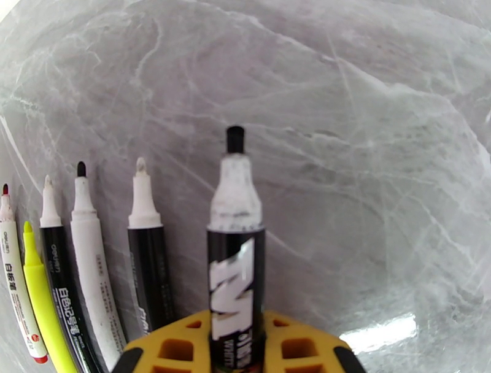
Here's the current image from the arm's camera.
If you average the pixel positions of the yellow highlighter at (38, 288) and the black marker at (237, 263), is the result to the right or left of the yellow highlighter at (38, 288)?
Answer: right
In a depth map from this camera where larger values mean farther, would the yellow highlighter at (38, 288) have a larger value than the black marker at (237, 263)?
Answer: yes
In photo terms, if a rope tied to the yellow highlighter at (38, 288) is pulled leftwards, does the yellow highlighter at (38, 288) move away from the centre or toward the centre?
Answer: away from the centre
